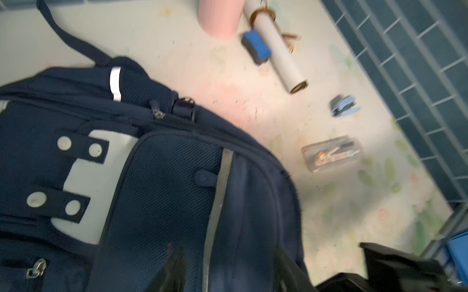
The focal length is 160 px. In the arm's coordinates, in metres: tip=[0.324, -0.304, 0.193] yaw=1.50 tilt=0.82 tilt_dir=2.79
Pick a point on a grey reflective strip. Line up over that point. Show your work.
Grey reflective strip: at (215, 202)
Going straight down, the gripper lands at: (203, 236)
Offset right in the image ≈ 0.012 m
Offset up in the image ≈ 0.033 m
Image right, in the arm's axes = (cos(yaw), sin(yaw)) = (cos(1.50), sin(1.50)) = (0.071, 0.997)
Image up, in the arm's axes = (-sin(yaw), cos(yaw)) = (-0.997, 0.071)
Move = offset right × image right + offset up × image up = 0.012 × (0.071, 0.997) + 0.033 × (-0.997, 0.071) = (-0.032, 0.014) m
Goal = tip + move = (0.324, -0.304) + (-0.032, 0.014) = (0.292, -0.290) m
Distance to move = √((-0.032)² + 0.014²) = 0.035 m
Lined up before moving (within 0.02 m)? 0.035 ≥ 0.02, so no
